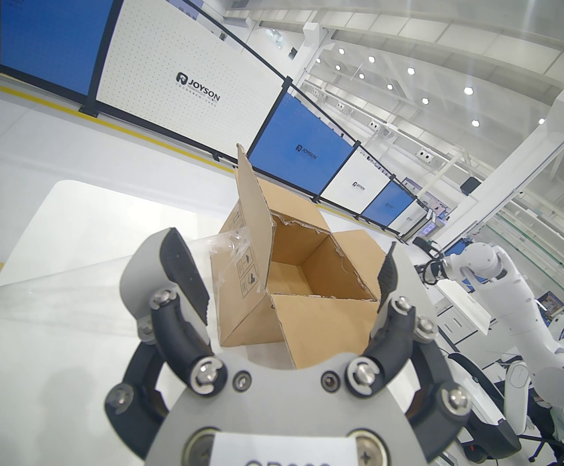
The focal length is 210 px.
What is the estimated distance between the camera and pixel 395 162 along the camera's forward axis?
6139 millimetres

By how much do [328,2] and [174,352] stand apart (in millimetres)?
7985

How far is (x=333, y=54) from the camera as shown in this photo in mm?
6304

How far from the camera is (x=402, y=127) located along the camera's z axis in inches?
244.05

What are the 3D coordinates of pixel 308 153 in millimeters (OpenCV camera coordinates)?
(296, -1060, 2790)

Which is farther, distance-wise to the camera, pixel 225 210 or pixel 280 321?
pixel 225 210

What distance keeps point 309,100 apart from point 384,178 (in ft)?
6.699

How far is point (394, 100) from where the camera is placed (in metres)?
6.214

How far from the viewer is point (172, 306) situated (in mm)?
79

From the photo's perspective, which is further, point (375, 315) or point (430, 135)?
point (430, 135)

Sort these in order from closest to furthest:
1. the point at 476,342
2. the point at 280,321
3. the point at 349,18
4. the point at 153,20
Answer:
the point at 280,321 → the point at 153,20 → the point at 476,342 → the point at 349,18

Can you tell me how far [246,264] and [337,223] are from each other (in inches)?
122.16

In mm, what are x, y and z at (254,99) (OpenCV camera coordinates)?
(-323, -1359, 2104)

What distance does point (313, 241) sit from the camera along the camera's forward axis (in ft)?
2.007

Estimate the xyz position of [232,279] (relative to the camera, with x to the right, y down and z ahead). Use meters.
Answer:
(-0.099, 0.086, 0.387)

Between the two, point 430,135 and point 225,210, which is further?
point 430,135

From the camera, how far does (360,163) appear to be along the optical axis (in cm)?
322.3

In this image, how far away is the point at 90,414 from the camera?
21.6 cm

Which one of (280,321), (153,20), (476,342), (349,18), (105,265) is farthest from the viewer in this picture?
(349,18)

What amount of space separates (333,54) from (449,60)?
329.1 centimetres

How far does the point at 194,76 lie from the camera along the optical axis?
5.852 ft

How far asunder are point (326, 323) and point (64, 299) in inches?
14.86

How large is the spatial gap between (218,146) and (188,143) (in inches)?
11.94
